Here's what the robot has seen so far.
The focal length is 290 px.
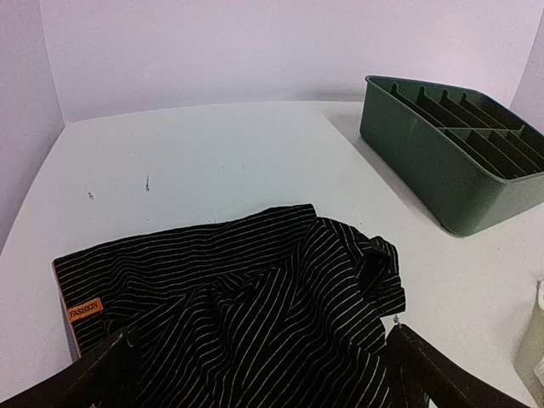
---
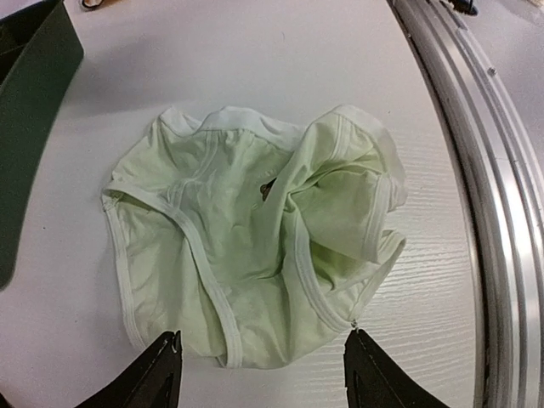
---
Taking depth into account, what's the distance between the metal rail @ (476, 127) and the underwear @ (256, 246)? Around 9.1 in.
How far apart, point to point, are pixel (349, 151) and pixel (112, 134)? About 7.8 in apart.
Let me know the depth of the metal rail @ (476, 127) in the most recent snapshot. It's roughly 8.6 in from the lens.
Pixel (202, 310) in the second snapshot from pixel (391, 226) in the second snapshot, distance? Around 5.6 in.
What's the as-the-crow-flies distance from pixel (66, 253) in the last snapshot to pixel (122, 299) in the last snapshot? roughly 2.6 in
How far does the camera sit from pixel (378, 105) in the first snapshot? Pixel (378, 105) in the first snapshot sits about 12.8 in away.
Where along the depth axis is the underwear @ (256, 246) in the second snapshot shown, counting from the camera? The underwear @ (256, 246) in the second snapshot shown sits about 7.2 in away.
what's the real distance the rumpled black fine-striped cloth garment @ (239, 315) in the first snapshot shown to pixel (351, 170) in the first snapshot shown Looks like 8.8 in.
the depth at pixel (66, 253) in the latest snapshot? The camera is 7.4 in from pixel (66, 253) in the latest snapshot.
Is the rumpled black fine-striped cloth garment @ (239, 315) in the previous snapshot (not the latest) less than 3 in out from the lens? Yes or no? No
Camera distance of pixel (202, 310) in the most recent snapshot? Its depth is about 6.5 in.
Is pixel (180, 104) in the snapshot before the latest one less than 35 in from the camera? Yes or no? Yes
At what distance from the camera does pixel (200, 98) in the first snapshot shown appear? I'd say 17.5 in.
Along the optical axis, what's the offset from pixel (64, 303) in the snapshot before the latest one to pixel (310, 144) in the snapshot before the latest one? It's 7.7 in deeper.
